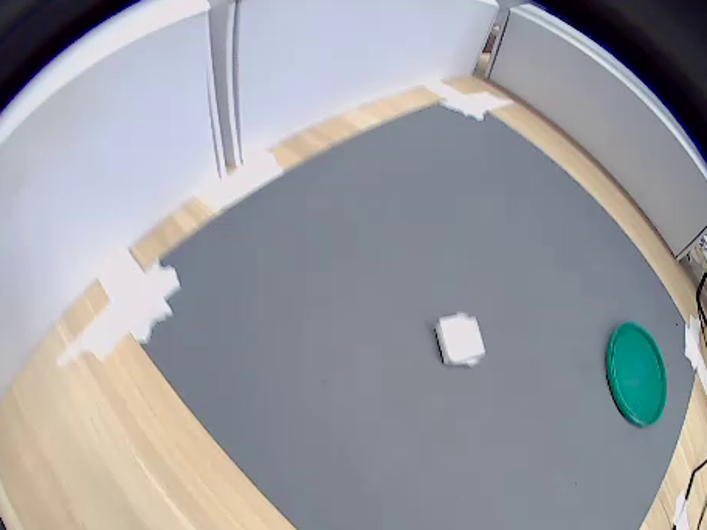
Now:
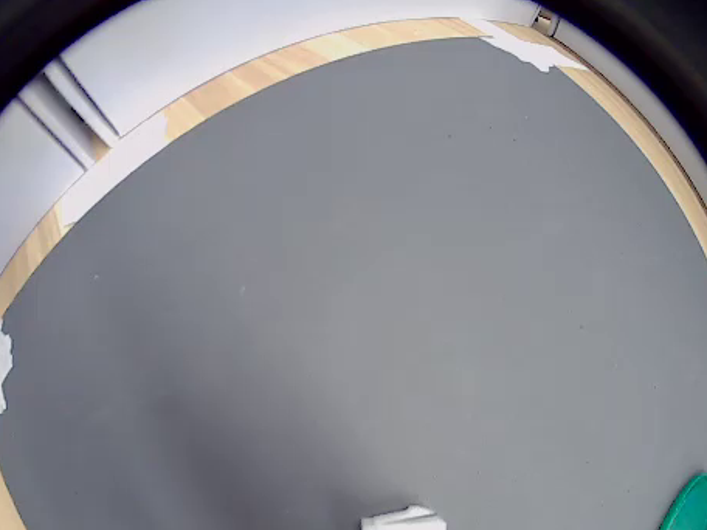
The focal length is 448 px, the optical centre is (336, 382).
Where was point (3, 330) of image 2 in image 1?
[164, 266]
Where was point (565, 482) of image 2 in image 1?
[524, 312]
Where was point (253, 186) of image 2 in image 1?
[345, 194]
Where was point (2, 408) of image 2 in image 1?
[166, 315]
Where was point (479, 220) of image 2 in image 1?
[452, 206]
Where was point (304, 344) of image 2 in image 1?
[389, 257]
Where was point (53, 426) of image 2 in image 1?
[232, 313]
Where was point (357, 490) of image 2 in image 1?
[427, 314]
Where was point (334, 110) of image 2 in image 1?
[373, 158]
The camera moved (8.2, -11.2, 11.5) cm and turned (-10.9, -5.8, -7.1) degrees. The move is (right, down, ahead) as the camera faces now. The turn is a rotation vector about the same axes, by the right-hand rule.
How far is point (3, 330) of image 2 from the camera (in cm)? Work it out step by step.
In image 1: (164, 266)
Lens distortion: too large to triangulate
Depth by eye ≈ 13.6 cm
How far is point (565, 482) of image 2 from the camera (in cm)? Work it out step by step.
In image 1: (524, 312)
Lens distortion: too large to triangulate
Depth by eye ≈ 12.5 cm
